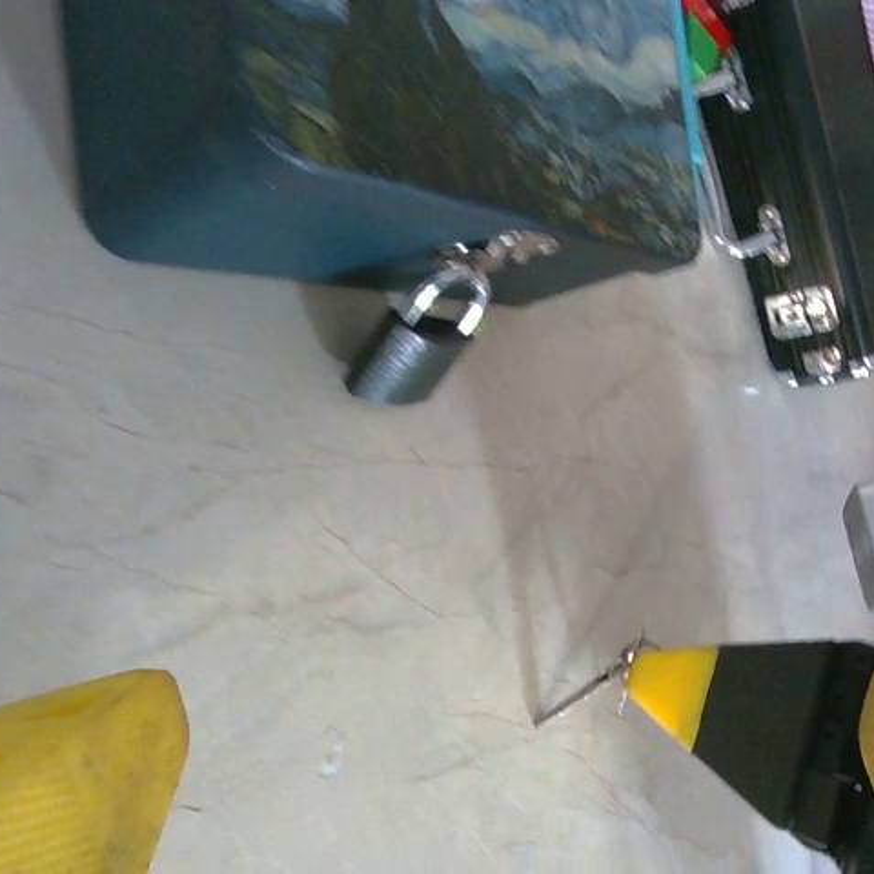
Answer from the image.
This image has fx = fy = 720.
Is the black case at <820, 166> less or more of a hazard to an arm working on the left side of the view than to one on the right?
Less.
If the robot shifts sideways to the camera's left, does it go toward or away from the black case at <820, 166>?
Away from.
